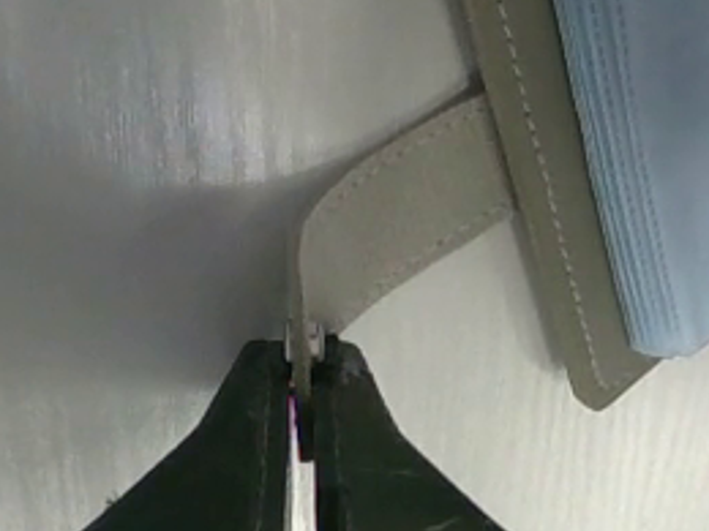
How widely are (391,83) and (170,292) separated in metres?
0.040

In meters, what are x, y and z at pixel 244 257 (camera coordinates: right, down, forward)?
(-0.015, -0.001, 0.142)

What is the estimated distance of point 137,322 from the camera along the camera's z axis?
13.9 centimetres

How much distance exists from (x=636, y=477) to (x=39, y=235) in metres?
0.131

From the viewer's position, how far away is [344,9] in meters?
0.134

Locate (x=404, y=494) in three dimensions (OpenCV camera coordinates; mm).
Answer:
(4, 19, 92)

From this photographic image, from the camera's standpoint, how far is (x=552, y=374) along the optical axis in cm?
18.3

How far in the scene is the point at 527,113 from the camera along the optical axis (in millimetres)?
149

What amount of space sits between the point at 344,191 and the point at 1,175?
0.149ft

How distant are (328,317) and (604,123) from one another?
0.047m

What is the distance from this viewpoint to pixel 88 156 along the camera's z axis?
0.125 metres

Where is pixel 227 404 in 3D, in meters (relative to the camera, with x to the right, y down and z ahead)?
(-0.014, 0.015, 0.117)

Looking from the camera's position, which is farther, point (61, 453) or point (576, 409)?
point (576, 409)

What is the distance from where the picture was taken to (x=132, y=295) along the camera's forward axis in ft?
0.447

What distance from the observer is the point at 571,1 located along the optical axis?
0.139 m

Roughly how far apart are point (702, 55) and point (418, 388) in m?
0.065

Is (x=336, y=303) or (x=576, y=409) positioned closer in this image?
(x=336, y=303)

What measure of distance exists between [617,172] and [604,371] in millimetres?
40

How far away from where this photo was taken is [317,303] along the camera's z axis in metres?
0.149

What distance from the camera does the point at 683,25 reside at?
0.144 m
